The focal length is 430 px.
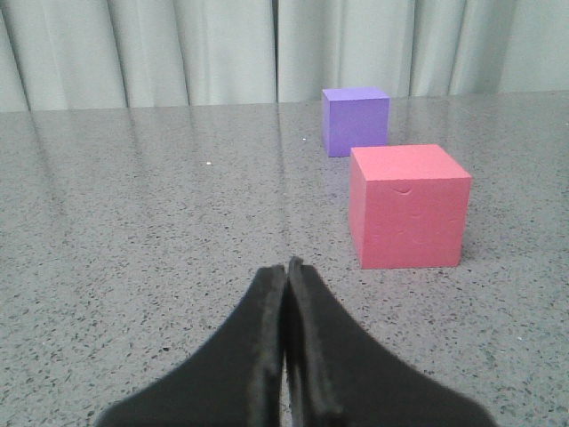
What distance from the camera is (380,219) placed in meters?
0.26

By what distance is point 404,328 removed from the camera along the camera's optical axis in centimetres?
22.2

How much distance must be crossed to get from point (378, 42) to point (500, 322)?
1.747 feet

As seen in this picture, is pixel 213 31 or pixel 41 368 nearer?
pixel 41 368

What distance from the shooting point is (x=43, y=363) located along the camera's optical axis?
20.9 centimetres

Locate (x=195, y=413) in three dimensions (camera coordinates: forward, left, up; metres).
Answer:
(0.059, 0.012, -0.029)

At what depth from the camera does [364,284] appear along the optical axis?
0.838 ft

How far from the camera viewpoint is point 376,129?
17.50 inches

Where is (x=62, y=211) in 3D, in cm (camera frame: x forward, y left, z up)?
(36.1, 18.3, -1.4)

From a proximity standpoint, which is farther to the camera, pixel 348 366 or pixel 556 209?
pixel 556 209

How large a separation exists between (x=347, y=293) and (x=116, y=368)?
0.12 metres

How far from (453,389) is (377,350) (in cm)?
14.1

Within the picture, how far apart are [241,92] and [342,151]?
30.1 centimetres

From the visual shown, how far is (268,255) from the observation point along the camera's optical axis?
288mm

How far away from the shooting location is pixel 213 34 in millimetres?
662

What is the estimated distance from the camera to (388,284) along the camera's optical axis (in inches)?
10.03

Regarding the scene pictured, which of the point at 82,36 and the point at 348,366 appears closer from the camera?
the point at 348,366

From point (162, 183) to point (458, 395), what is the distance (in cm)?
37.4

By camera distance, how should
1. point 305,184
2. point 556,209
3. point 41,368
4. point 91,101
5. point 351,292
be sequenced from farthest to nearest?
point 91,101 → point 305,184 → point 556,209 → point 351,292 → point 41,368

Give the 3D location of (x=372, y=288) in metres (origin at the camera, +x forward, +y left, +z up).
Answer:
(0.252, -0.050, -0.055)

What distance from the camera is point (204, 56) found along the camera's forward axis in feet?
2.23

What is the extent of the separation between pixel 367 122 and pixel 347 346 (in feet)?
1.26

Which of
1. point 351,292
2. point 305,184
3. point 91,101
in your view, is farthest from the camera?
point 91,101
